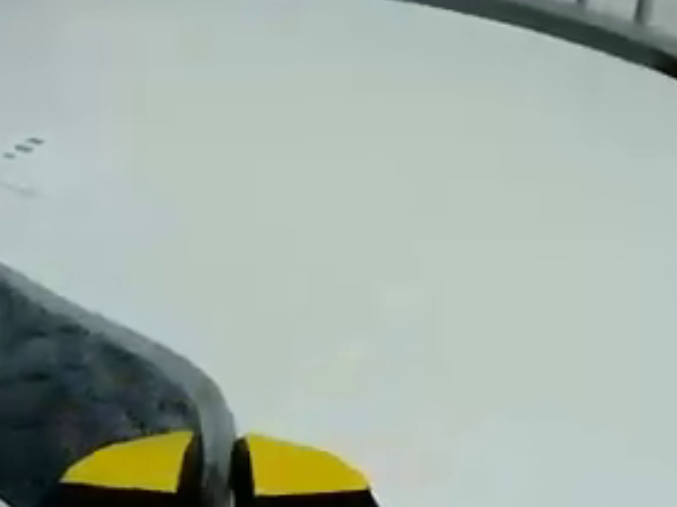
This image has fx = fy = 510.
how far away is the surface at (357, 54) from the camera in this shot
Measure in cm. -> Its depth is about 42.9 centimetres.
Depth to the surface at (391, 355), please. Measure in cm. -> About 16.5 centimetres from the camera.
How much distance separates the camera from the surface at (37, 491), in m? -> That's 0.099 metres.
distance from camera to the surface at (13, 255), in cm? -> Looks like 16.7 centimetres.
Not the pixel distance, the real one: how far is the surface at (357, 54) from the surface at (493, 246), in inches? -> I'd say 10.7 inches.
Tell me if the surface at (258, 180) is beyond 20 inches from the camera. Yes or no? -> No
